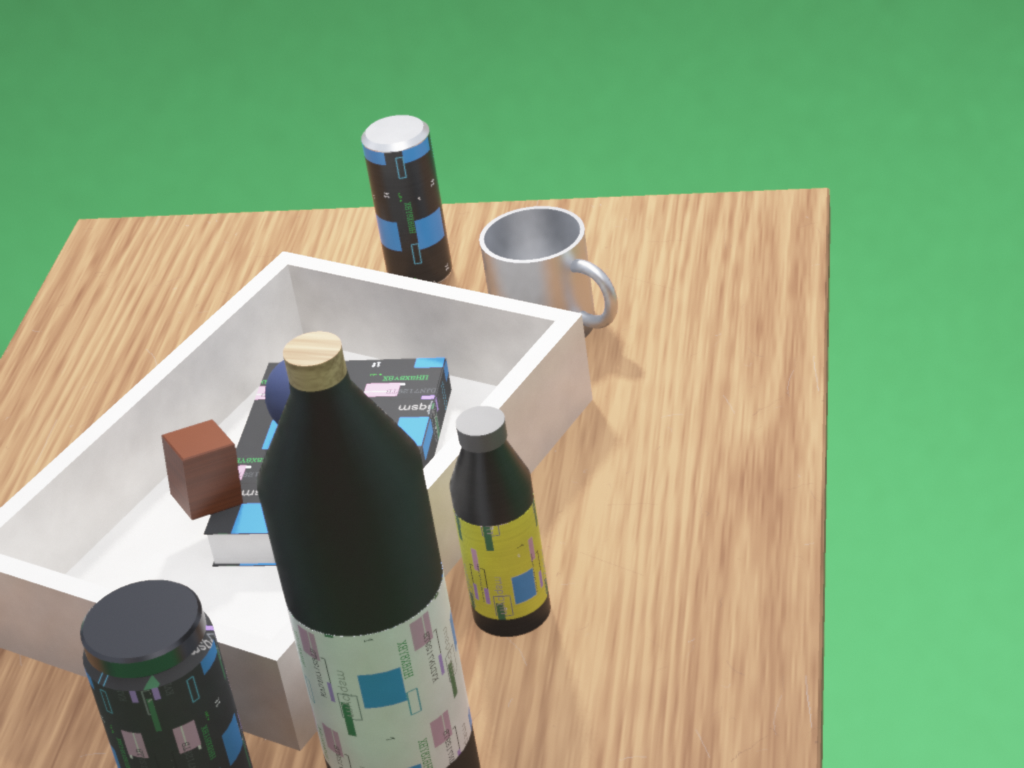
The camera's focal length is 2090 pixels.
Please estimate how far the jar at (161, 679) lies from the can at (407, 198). ~0.57 metres.
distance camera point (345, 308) ~1.58 metres.
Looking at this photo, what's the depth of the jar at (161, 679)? ~1.15 metres.
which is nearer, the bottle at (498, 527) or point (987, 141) The bottle at (498, 527).
